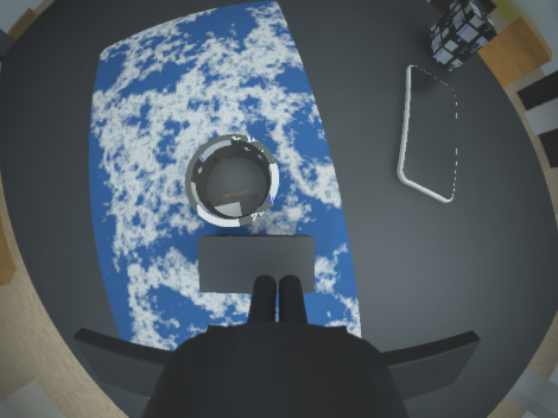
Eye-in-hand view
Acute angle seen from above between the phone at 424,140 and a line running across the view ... 73°
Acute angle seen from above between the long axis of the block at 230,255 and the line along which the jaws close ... 0°
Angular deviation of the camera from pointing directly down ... 6°
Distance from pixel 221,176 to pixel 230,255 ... 6.8 centimeters
